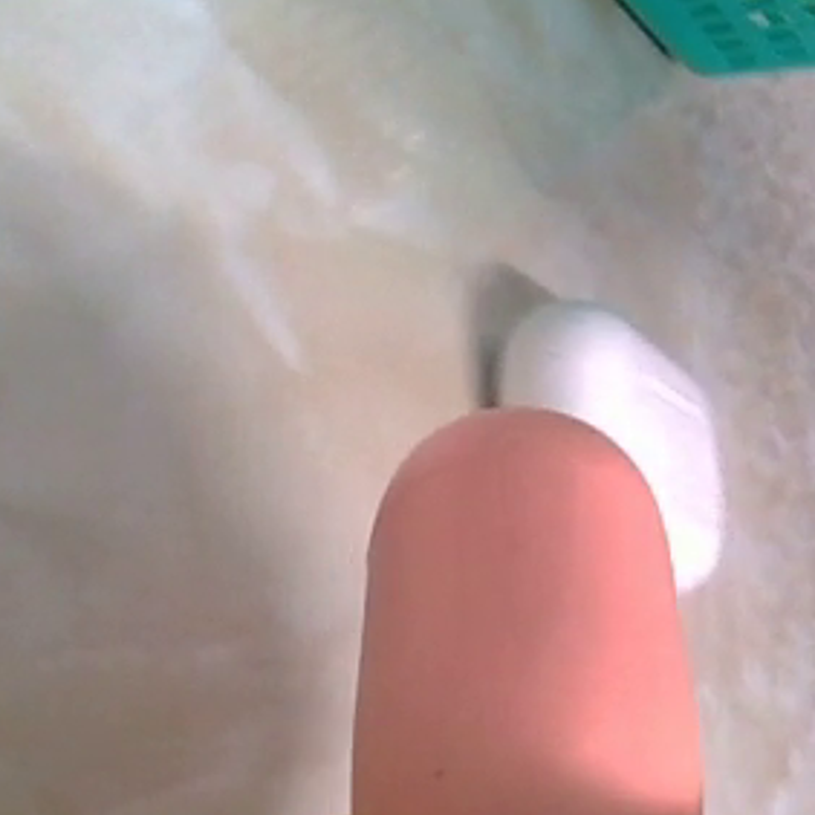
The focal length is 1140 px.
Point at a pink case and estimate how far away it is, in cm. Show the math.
Position in the image: (524, 648)
Opposite edges: (354, 783), (700, 783)
Apparent size = 700 - 354 = 346 px
Physical size: about 2.0 cm
Distance from the camera = focal length * physical size / apparent size = 1140 * 2.0 / 346 = 6.6 cm
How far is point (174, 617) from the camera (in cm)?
11.3
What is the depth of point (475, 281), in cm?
18.6
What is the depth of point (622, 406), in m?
0.18
